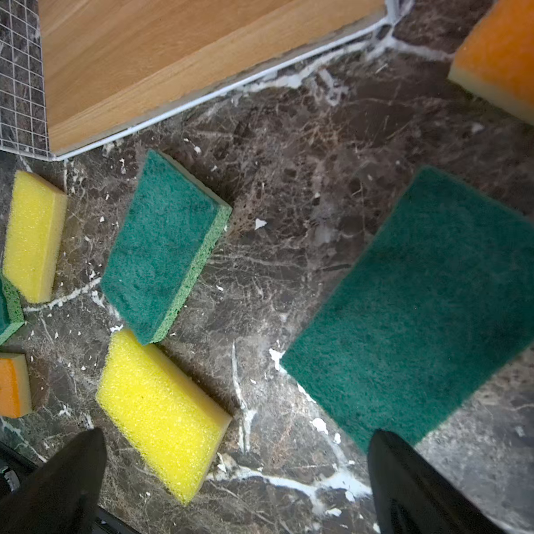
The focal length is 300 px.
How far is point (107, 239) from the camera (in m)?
0.275
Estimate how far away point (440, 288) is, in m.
0.127
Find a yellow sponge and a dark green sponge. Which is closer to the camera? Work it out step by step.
Yellow sponge: pixel (163, 412), depth ≈ 22.1 cm
Dark green sponge: pixel (443, 305), depth ≈ 12.7 cm
Compare the depths: 12.7 < 22.1
Answer: dark green sponge
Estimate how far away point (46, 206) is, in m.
0.293
